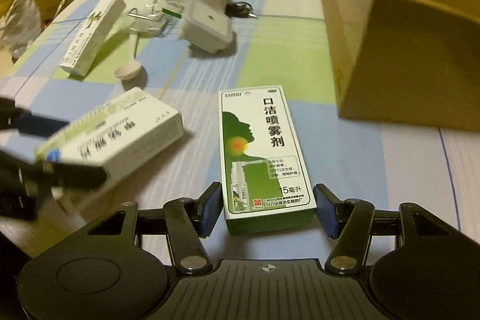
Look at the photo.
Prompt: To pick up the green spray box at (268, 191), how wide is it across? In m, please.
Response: roughly 0.048 m

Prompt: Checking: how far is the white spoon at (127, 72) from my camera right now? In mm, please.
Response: About 249 mm.

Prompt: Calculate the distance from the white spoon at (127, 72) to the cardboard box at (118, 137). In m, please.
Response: Straight line: 0.117 m.

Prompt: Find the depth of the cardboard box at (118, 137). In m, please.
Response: 0.166 m, roughly.

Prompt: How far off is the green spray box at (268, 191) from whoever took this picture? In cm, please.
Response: Somewhere near 13.7 cm.

